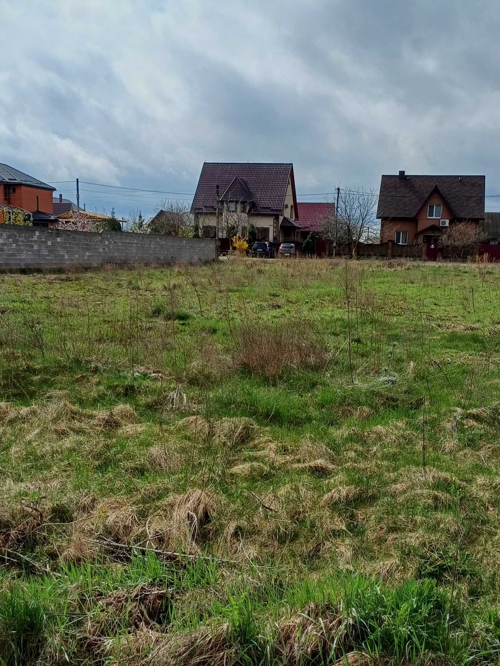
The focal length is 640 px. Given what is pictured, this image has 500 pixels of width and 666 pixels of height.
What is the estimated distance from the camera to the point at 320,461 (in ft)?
18.2

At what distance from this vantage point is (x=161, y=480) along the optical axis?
5139mm

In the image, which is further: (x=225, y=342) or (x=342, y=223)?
(x=342, y=223)

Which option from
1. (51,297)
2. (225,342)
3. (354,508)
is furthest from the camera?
(51,297)

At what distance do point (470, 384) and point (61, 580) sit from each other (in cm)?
598

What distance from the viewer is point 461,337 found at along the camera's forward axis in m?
11.4

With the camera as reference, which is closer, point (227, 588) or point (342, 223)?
point (227, 588)

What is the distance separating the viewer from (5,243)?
2316cm

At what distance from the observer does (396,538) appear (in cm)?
420

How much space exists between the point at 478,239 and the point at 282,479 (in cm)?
5411

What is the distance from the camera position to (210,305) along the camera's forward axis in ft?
48.5

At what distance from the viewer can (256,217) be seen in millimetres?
58421

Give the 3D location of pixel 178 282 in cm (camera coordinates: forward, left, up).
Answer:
(2007, 224, 157)

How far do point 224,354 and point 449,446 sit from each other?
376 cm

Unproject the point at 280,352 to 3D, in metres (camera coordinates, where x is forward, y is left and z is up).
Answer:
(8.50, -0.40, -0.26)

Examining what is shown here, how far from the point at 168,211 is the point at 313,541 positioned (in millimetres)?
56960

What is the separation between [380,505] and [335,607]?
5.94ft

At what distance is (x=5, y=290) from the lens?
16.9 m

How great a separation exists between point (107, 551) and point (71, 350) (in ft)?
17.3

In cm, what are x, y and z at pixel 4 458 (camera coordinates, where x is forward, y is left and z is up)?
(562, 217, -111)

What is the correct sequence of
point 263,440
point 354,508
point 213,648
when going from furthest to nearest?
point 263,440 > point 354,508 > point 213,648

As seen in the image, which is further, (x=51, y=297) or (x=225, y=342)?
(x=51, y=297)

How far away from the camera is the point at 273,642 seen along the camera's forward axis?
2.90m
